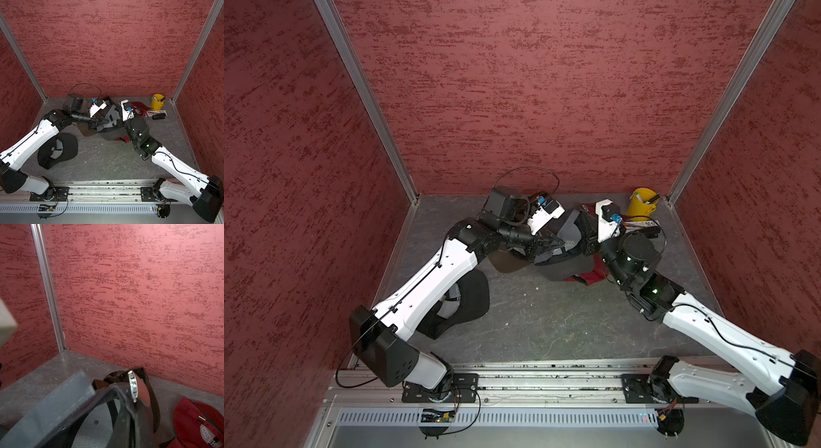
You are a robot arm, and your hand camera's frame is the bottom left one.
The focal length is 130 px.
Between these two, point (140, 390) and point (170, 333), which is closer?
point (140, 390)

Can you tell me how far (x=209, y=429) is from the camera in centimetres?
35.7

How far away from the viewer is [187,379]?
1.738 ft

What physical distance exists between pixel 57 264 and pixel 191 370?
803 mm

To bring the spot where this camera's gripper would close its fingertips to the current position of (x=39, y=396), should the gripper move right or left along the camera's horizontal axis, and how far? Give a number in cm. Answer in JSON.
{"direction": "left", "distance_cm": 30.5}

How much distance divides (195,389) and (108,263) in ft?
2.106

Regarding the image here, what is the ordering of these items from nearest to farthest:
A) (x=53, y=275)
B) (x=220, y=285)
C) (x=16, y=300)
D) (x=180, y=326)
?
(x=220, y=285)
(x=180, y=326)
(x=16, y=300)
(x=53, y=275)

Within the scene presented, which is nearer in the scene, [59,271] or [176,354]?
[176,354]

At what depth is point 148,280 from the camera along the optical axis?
0.464 m

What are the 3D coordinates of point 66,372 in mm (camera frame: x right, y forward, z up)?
(-222, 691, -171)

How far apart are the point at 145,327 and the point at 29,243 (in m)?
0.647

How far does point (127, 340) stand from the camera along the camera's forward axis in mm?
629

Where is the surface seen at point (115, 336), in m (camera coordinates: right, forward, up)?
(0.025, 0.657, 0.000)

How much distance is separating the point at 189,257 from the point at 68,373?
69.5 cm

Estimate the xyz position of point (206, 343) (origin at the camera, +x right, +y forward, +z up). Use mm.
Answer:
(365, 431, -29)

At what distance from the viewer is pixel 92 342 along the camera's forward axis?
0.769m

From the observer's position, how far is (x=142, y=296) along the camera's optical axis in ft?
1.643

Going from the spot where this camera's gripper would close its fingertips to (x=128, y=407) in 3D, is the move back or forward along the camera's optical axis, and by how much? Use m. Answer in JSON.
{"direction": "back", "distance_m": 0.021}

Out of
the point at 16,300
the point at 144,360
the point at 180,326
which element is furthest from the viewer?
the point at 16,300

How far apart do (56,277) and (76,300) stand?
15.4 centimetres

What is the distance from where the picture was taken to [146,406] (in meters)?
0.080

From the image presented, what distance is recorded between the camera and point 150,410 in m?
0.080

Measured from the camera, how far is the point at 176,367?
21.16 inches

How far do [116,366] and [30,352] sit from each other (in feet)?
1.539

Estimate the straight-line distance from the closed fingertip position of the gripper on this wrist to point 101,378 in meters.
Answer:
0.561

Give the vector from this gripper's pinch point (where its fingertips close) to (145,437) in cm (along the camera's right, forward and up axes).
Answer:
(0.0, -3.3, 0.2)

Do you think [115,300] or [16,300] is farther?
[16,300]
